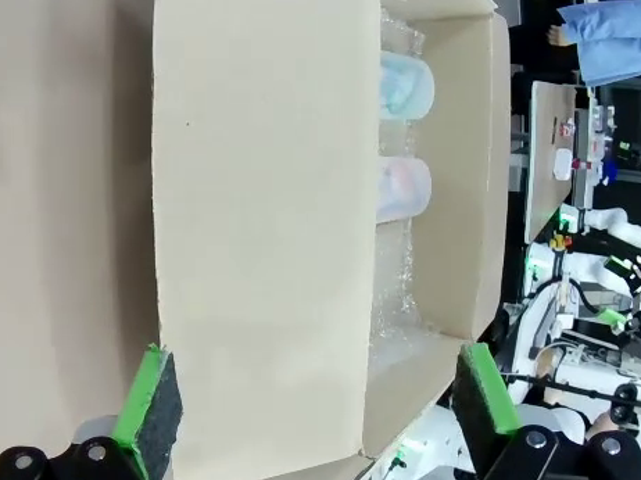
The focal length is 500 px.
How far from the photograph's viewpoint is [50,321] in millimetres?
237

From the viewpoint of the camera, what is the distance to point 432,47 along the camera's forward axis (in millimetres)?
503

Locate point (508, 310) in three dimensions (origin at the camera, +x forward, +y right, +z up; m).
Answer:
(2.054, 0.809, -0.304)

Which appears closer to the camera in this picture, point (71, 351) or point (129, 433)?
point (129, 433)

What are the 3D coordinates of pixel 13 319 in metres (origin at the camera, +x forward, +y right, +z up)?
(0.218, -0.154, -0.042)

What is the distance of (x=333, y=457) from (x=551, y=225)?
2430mm

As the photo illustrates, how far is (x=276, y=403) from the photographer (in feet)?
0.925

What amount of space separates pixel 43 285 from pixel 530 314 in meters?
2.171

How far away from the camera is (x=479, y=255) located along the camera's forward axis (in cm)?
51.8

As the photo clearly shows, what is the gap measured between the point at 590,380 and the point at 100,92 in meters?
4.813

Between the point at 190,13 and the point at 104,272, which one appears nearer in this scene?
the point at 190,13

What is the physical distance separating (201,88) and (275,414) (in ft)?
0.609

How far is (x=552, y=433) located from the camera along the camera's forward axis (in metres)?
0.102

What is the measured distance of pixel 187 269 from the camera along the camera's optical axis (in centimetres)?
24.3

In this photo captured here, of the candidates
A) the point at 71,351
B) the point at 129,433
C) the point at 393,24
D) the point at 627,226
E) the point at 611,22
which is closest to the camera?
the point at 129,433

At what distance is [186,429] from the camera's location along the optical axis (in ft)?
0.851

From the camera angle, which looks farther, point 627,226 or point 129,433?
point 627,226

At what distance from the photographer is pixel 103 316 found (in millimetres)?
264

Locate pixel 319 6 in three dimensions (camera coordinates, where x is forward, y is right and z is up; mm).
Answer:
(246, 1, 123)

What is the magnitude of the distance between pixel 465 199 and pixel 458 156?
4.6 centimetres

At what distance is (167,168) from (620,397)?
198.1cm

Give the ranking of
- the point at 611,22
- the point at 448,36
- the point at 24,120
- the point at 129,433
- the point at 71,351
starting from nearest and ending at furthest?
the point at 129,433 → the point at 24,120 → the point at 71,351 → the point at 448,36 → the point at 611,22

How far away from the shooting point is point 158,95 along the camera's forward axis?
8.64 inches
